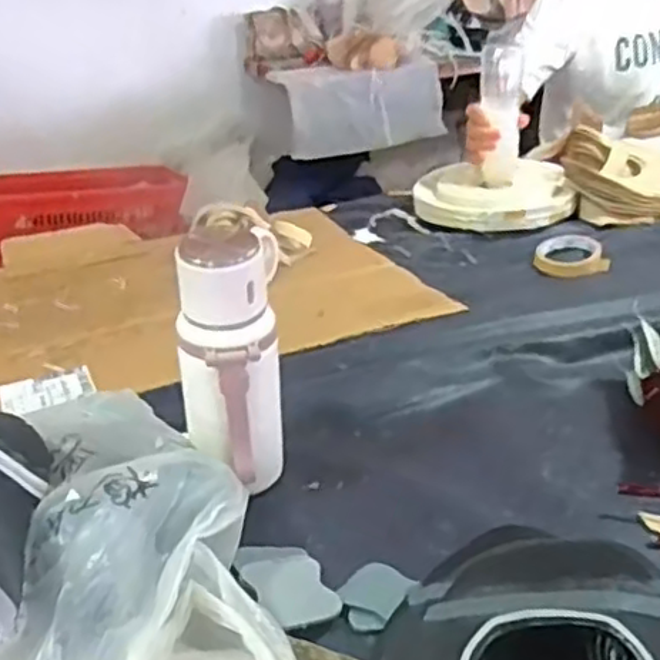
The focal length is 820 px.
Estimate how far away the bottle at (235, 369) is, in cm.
66.9
